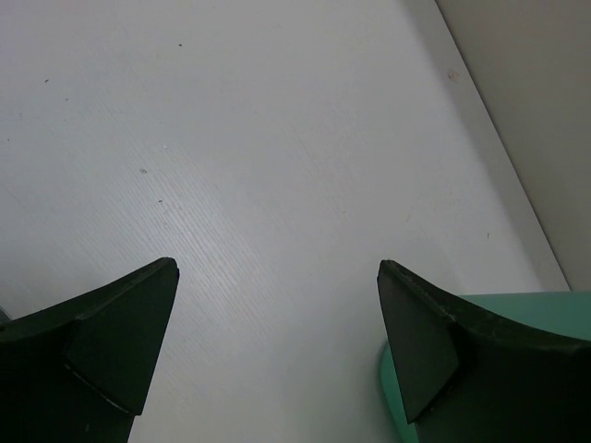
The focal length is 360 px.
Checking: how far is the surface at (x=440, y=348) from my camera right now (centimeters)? 8.8 cm
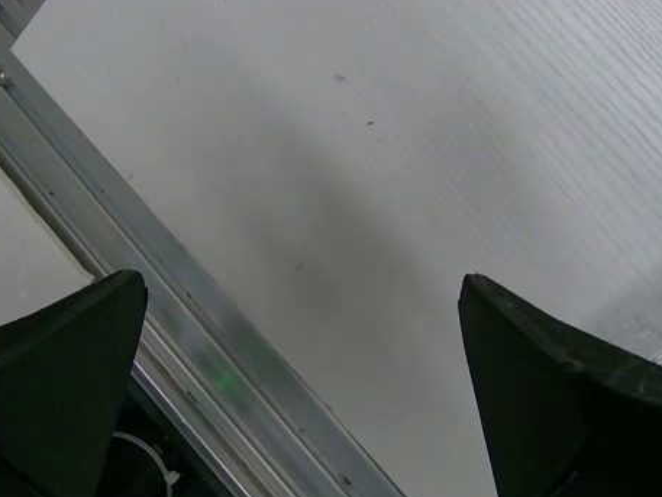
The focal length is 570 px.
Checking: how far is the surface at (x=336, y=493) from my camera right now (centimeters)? 34.8 cm
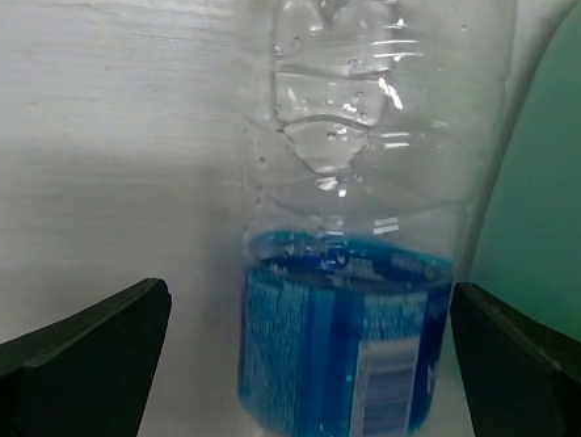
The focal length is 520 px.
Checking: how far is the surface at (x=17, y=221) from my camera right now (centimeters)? 15.4 cm
